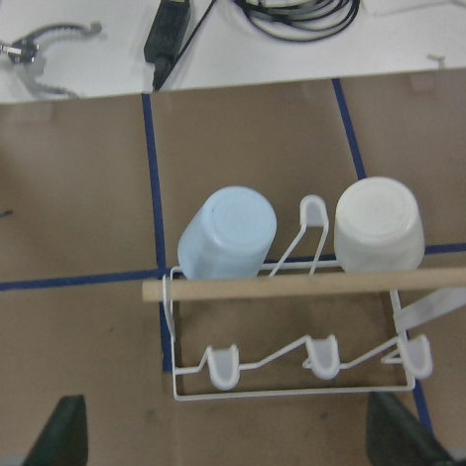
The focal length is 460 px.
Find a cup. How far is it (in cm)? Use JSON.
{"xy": [226, 238], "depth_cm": 33.3}
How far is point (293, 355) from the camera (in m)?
0.455
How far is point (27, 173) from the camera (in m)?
0.533
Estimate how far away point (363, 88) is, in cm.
56.5
